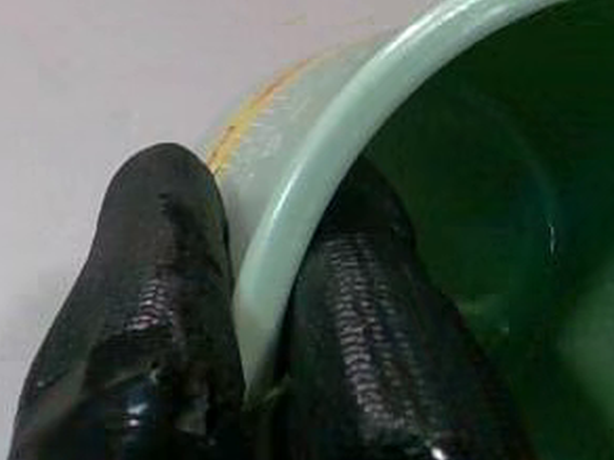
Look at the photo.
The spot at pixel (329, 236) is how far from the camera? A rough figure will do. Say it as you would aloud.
seven centimetres
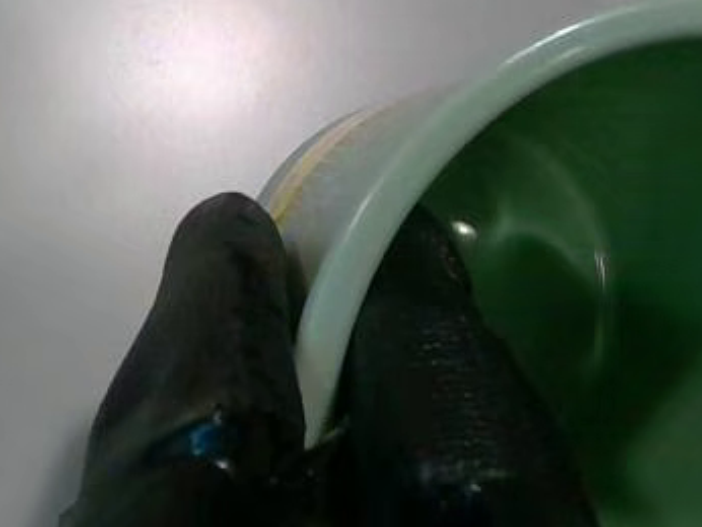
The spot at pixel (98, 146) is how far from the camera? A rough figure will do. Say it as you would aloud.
eighteen centimetres
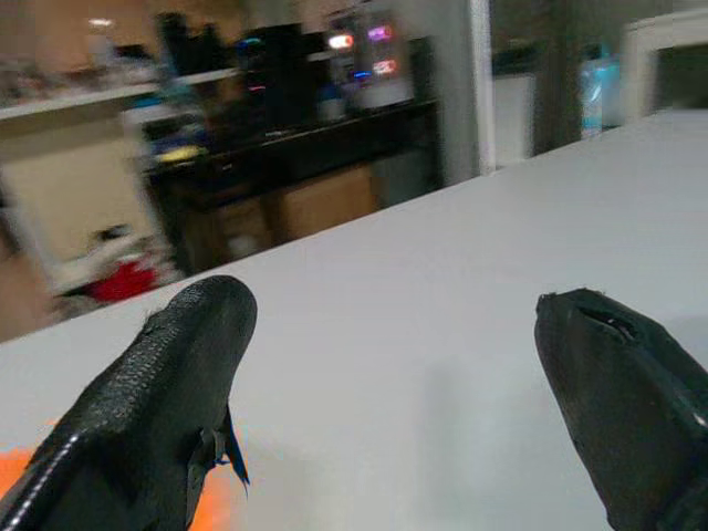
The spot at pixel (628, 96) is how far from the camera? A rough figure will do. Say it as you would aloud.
one hundred thirteen centimetres
